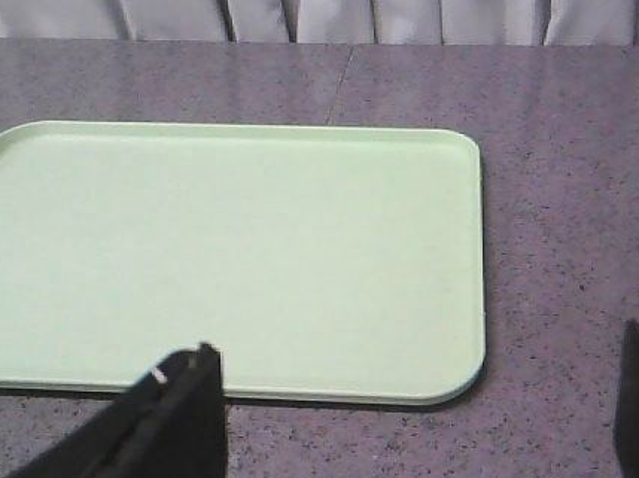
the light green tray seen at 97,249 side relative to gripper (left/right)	left
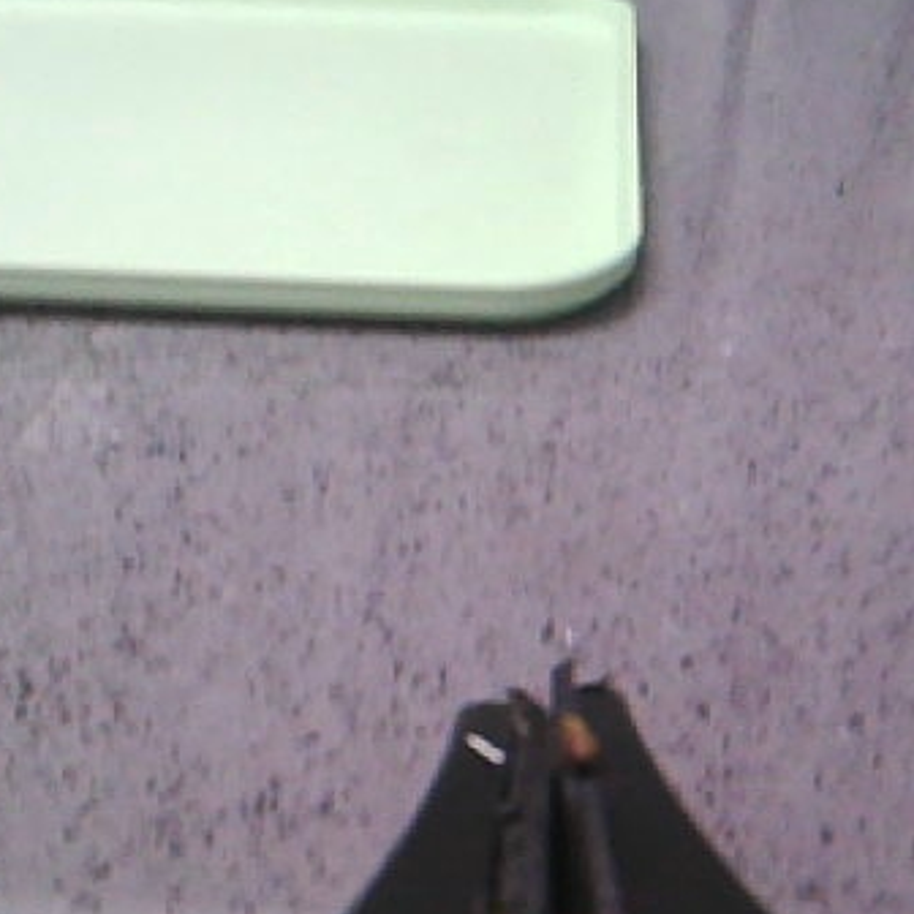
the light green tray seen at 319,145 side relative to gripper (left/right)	left
